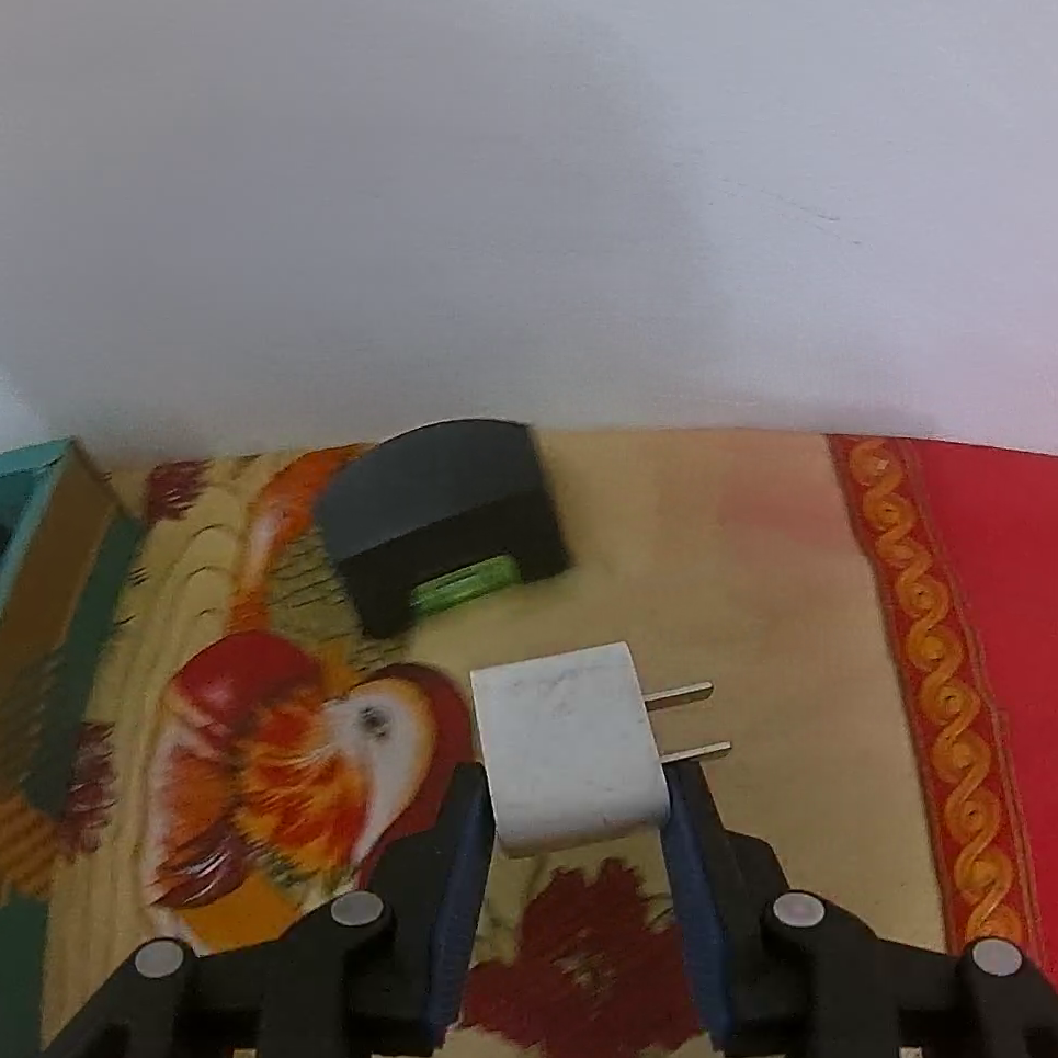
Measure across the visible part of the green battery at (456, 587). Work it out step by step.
Physical size ≈ 3.1 cm
Opposite edges: (412, 604), (516, 565)
Apparent size = √((516 − 412)² + (604 − 565)²) = 111 px
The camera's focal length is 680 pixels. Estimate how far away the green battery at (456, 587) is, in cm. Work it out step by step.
Depth = focal length × physical size ÷ apparent size = 680 × 3.1 ÷ 111 = 19.0 cm
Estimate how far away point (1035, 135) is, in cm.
10.9
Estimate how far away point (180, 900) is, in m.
0.15
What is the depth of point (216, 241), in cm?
15.4
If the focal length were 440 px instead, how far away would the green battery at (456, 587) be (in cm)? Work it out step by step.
Depth = focal length × physical size ÷ apparent size = 440 × 3.1 ÷ 111 = 12.3 cm
